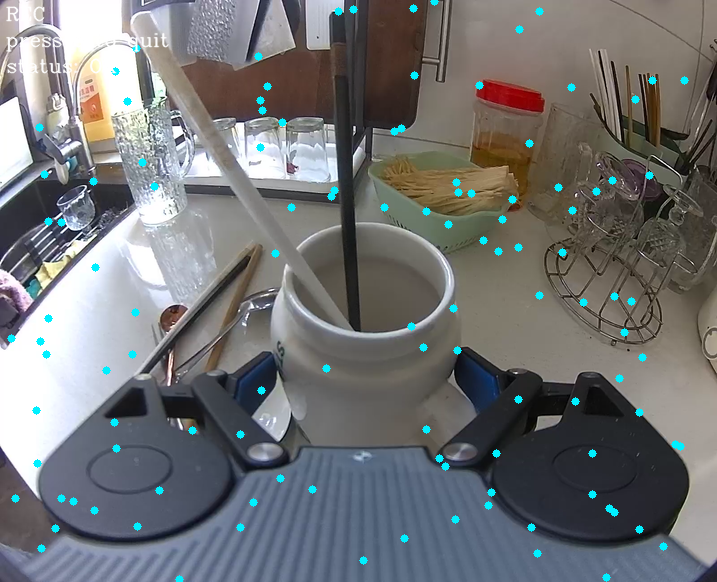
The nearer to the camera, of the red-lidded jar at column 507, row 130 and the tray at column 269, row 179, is the red-lidded jar.
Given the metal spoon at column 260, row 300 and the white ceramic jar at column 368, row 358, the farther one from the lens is the metal spoon.
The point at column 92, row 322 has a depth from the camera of 24.5cm.
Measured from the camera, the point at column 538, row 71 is 35.7cm away.
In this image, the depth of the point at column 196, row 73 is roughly 38.5cm.
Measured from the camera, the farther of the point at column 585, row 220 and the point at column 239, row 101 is the point at column 239, row 101.
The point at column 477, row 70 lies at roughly 38.3cm from the camera.
